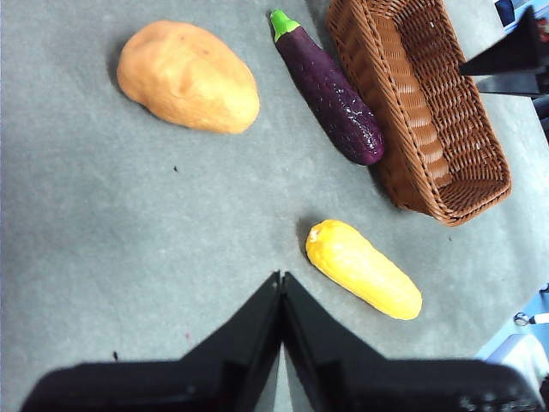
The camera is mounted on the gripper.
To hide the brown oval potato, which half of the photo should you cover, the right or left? Left.
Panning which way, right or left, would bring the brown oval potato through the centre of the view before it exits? Left.
